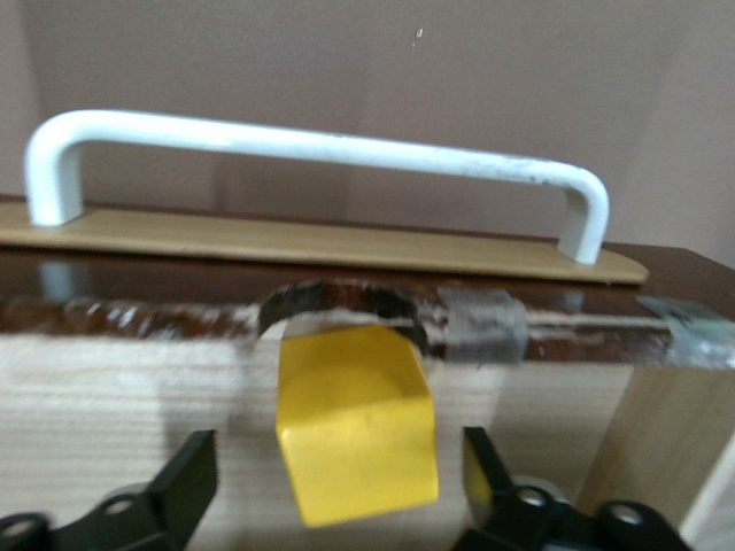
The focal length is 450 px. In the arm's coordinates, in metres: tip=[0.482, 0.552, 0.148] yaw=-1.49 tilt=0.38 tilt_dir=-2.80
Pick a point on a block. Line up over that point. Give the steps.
Block: at (358, 418)
Where the gripper would land: (341, 439)
Offset right in the picture ≈ 0.006 m
Offset up in the picture ≈ 0.028 m
Picture right, in the arm's axes = (cos(yaw), sin(yaw)) = (cos(-1.49), sin(-1.49)) = (0.081, -0.997)
Picture up, in the arm's axes = (-sin(yaw), cos(yaw)) = (0.997, 0.081)
Move = offset right · picture right + offset up · picture up = 0.006 · (0.081, -0.997) + 0.028 · (0.997, 0.081) = (0.028, -0.004) m
New position = tip + move = (0.482, 0.552) + (0.028, -0.004) = (0.510, 0.548) m
Length of the move = √(0.028² + (-0.004)²) = 0.028 m
Lined up to begin with (within 0.02 m)? 0.028 ≥ 0.02, so no
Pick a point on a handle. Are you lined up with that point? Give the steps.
Handle: at (322, 144)
Where the gripper would land: (341, 439)
Offset right in the picture ≈ 0.001 m
Offset up in the picture ≈ 0.105 m
Picture right, in the arm's axes = (cos(yaw), sin(yaw)) = (cos(-1.49), sin(-1.49)) = (0.081, -0.997)
Picture up, in the arm's axes = (-sin(yaw), cos(yaw)) = (0.997, 0.081)
Move = offset right · picture right + offset up · picture up = 0.001 · (0.081, -0.997) + 0.105 · (0.997, 0.081) = (0.105, 0.008) m
New position = tip + move = (0.482, 0.552) + (0.105, 0.008) = (0.587, 0.560) m
Length of the move = √(0.105² + 0.008²) = 0.105 m
Lined up (within 0.02 m)? 0.105 ≥ 0.02, so no
